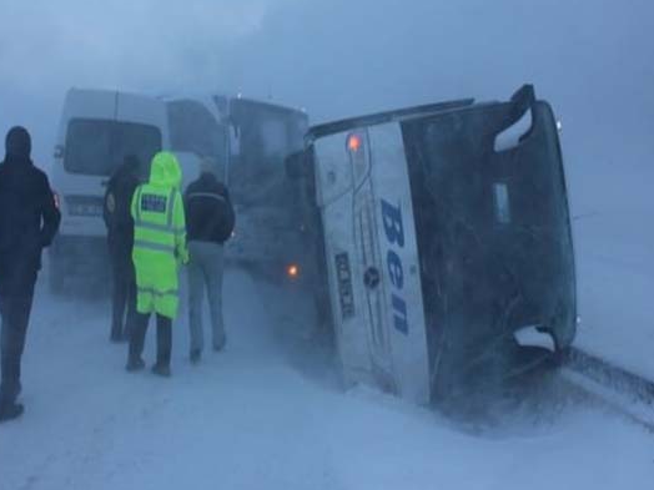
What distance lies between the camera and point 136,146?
439 inches

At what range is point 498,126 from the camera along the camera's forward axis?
22.8ft

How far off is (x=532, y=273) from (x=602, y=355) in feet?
4.15

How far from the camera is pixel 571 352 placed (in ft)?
25.3

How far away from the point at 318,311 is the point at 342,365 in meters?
0.63

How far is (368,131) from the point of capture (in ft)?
22.8

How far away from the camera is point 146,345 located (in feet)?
27.6

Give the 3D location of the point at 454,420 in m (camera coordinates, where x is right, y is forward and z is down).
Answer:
(1.02, 7.02, 1.41)

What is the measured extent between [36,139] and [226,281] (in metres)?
12.0

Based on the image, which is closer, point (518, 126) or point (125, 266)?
point (518, 126)

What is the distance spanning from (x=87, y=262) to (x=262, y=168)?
2.89 meters

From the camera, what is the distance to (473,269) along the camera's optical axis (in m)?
6.94

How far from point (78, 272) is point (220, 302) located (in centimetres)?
312

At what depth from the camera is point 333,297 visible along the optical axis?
7.07 meters

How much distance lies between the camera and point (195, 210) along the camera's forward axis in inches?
311

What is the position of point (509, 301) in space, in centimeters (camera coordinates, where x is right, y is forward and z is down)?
(144, 692, 44)

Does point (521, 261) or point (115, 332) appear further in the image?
point (115, 332)

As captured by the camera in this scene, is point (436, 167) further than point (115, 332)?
No

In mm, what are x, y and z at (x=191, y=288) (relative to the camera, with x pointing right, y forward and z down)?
(-1235, 8032, 399)

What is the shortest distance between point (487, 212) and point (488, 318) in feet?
2.76

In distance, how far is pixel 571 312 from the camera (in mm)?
6980
